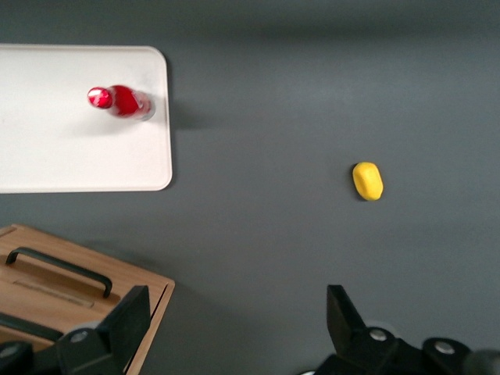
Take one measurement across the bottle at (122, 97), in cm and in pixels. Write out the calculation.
Real size ≈ 4.6 cm
Endpoints: (116, 115), (126, 86)
Size in pixels = √((126 - 116)² + (115 - 86)²) = 31 px
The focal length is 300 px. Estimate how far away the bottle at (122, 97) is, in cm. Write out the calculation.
Depth = focal length · real size / size in pixels = 300 · 4.6 / 31 = 44.5 cm
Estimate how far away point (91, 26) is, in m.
0.538
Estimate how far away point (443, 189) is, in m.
0.647
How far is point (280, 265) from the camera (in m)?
0.655
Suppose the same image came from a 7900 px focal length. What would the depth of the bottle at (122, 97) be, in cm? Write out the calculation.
Depth = focal length · real size / size in pixels = 7900 · 4.6 / 31 = 1172.3 cm
